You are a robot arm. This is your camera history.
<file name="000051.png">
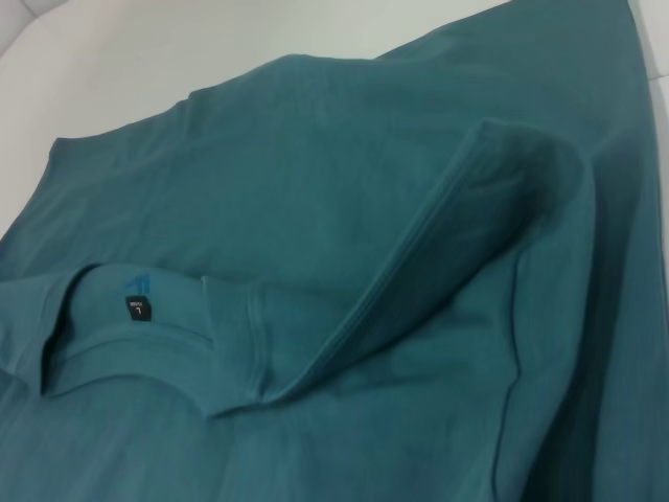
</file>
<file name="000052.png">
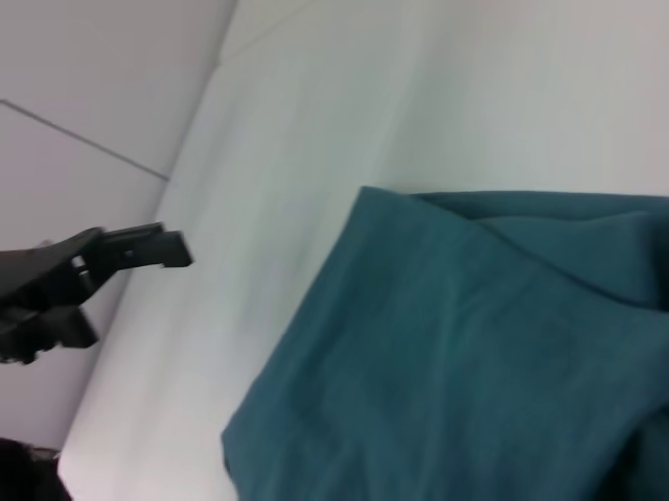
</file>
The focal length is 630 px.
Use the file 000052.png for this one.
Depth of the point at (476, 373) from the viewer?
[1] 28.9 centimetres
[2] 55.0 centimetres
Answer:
[1] 28.9 centimetres
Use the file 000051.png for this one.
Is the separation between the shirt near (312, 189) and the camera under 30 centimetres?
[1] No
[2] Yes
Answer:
[1] No
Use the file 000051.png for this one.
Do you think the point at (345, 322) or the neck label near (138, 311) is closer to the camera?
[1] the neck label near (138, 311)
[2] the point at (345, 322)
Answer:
[2] the point at (345, 322)
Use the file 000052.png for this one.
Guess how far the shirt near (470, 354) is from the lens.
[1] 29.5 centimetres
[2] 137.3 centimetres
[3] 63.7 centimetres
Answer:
[1] 29.5 centimetres
